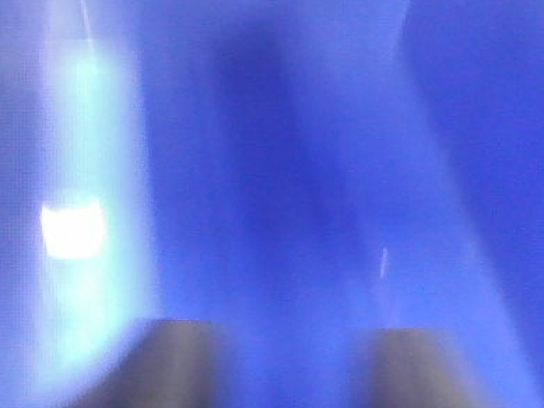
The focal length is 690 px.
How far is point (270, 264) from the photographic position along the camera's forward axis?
398mm

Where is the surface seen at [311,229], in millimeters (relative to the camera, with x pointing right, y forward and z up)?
(23, 415, -16)

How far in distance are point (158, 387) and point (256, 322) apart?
287mm

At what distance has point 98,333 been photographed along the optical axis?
1.185ft

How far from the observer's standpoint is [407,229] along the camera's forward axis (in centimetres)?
42.1

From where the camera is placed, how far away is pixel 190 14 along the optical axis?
1.459 feet

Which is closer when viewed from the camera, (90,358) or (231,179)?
(90,358)

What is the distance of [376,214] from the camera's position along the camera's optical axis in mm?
427

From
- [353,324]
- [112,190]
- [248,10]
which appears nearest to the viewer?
[353,324]

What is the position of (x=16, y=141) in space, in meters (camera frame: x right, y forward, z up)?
(-0.159, 0.432, 0.039)

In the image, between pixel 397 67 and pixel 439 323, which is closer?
pixel 439 323

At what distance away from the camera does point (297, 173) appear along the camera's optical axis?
44.1 cm

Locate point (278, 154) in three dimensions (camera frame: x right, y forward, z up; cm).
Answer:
(0.4, 45.0, 3.2)

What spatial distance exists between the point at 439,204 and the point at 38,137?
0.836 ft

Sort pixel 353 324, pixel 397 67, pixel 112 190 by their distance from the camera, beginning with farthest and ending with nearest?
pixel 397 67
pixel 112 190
pixel 353 324

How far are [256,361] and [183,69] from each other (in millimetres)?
214

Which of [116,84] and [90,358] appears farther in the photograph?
[116,84]

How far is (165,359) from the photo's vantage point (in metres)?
0.097

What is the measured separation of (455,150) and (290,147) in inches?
4.12

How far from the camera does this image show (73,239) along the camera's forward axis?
39.3 centimetres

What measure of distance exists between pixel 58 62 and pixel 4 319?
0.179 metres

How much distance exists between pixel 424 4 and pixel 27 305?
0.305 meters

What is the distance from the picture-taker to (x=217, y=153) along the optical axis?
44.5 cm
